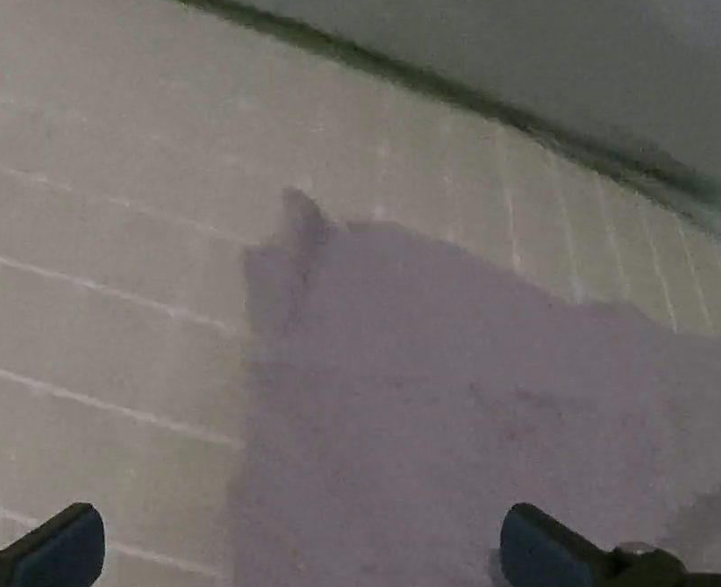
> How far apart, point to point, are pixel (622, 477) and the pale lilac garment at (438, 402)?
The straight-line distance between pixel (622, 477) and the pale lilac garment at (438, 402) is 9.3 centimeters.
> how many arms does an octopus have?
An octopus has eight arms.
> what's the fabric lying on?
It's lying on a beige surface with pale lines across it.
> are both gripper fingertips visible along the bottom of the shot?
Yes, there's a dark fingertip at the bottom left and another toward the bottom right.
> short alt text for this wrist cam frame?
Purple cloth on a beige lined surface
